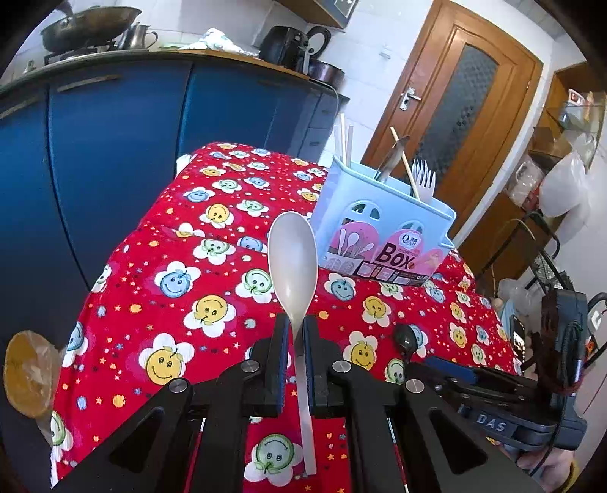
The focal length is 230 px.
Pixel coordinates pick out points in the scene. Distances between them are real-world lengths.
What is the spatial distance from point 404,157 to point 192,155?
424mm

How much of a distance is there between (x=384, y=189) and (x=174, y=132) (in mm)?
606

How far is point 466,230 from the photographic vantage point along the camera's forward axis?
51.41 inches

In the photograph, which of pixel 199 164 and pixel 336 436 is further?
pixel 199 164

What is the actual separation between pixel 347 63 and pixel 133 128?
1479 millimetres

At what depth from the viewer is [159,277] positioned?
7.01 inches

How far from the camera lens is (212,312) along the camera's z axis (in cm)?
17.4

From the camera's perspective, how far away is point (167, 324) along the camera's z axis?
153 millimetres

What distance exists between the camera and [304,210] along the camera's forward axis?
33.1cm

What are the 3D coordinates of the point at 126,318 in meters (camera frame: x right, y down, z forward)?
(-0.130, 0.044, 0.139)

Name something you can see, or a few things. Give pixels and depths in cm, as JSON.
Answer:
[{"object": "white plastic spoon", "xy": [293, 258], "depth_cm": 13.2}]

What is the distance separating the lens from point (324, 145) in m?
1.55

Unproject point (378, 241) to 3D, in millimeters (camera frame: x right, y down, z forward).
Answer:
(84, -20, 236)

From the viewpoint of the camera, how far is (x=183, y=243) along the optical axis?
0.21 meters

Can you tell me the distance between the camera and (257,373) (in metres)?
0.07

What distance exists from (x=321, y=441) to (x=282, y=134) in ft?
3.80

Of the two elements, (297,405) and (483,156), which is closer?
(297,405)

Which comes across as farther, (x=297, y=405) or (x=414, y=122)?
(x=414, y=122)
